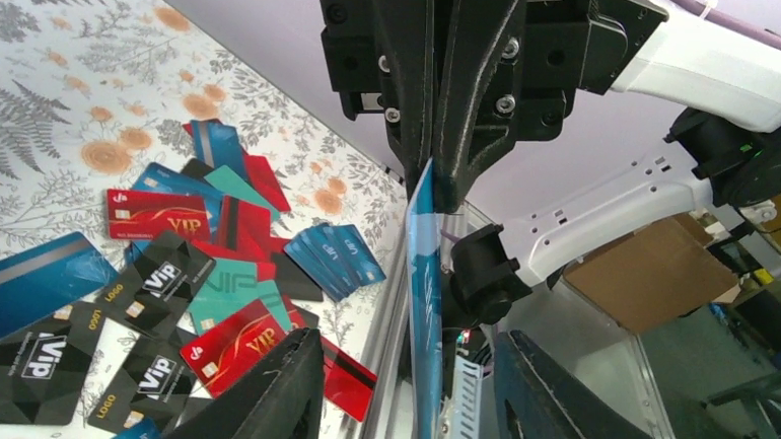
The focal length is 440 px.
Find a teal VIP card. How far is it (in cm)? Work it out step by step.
Location: (222, 177)
Edges: (213, 171), (277, 219)
Apparent size = sqrt((277 - 213)**2 + (219 - 171)**2) = 80 px
Physical size ~ 8.7 cm
Distance = focal length * physical size / apparent size = 440 * 8.7 / 80 = 47.8 cm
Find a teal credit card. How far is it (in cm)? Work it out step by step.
Location: (231, 289)
Edges: (194, 298), (278, 291)
Apparent size = sqrt((278 - 194)**2 + (298 - 291)**2) = 84 px
Physical size ~ 7.8 cm
Distance = focal length * physical size / apparent size = 440 * 7.8 / 84 = 40.9 cm
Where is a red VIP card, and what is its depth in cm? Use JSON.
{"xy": [145, 213], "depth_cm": 39.6}
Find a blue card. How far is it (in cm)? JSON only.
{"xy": [38, 281], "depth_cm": 31.5}
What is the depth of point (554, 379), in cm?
6.8
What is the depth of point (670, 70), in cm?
28.4
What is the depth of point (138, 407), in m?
0.307
